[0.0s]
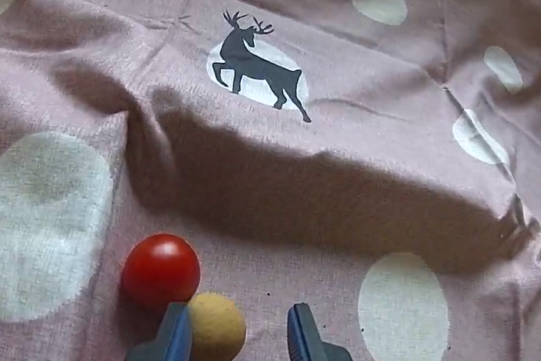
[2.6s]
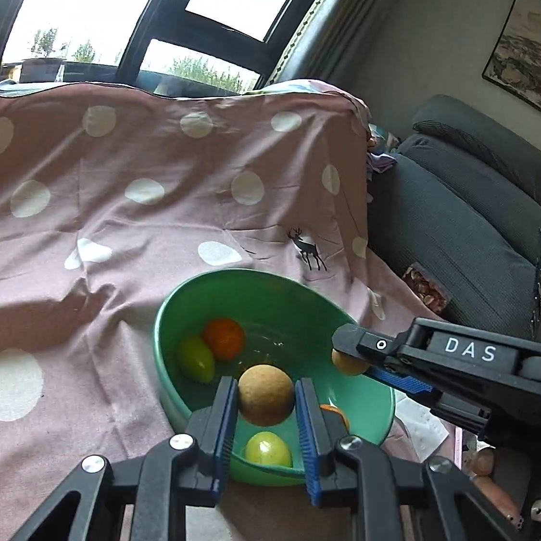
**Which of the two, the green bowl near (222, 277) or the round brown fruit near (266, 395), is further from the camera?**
It would be the green bowl.

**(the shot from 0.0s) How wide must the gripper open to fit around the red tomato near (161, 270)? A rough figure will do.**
About 28 mm, judging by the image.

